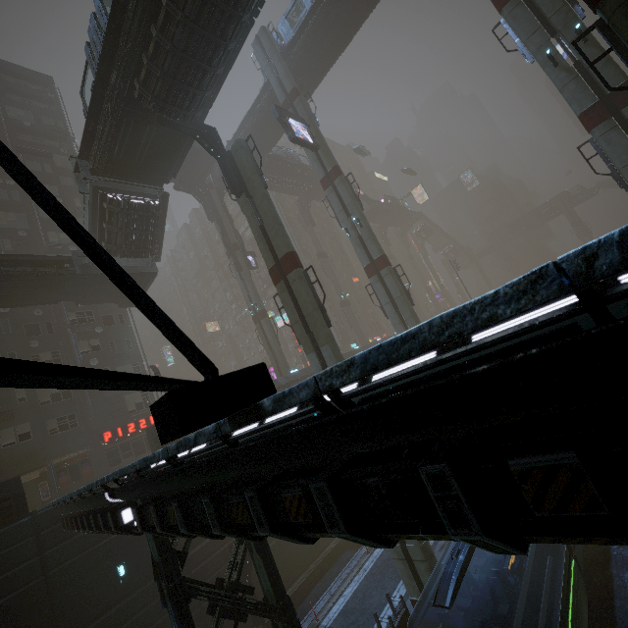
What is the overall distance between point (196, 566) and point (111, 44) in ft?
93.7

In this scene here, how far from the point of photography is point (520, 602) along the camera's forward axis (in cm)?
972

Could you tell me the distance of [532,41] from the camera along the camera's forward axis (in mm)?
17500

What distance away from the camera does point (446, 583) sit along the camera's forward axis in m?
9.54

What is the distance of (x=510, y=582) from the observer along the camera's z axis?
34.4 ft

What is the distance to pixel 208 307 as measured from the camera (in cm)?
7988

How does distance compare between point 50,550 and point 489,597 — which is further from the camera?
point 50,550

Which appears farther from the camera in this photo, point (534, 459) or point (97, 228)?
point (97, 228)

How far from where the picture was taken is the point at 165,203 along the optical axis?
24406mm

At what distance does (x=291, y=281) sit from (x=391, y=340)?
1610 centimetres

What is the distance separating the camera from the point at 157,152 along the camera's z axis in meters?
19.9

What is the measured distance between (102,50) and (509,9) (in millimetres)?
21939

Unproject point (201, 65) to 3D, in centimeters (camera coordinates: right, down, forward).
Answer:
(-536, -1186, 1498)

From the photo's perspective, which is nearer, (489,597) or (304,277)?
(489,597)

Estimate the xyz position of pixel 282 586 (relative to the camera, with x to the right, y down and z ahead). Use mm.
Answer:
(-971, 8292, 9562)

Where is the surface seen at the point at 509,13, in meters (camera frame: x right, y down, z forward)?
(11.21, -17.23, 17.98)

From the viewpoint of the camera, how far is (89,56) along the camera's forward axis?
54.6 ft

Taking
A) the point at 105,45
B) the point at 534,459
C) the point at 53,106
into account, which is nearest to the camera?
the point at 534,459

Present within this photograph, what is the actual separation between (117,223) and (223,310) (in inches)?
2180

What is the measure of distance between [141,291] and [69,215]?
0.69 m

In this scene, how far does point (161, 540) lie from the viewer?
819 cm

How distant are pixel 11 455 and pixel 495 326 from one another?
32505 mm

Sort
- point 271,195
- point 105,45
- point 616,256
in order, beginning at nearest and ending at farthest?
point 616,256
point 105,45
point 271,195
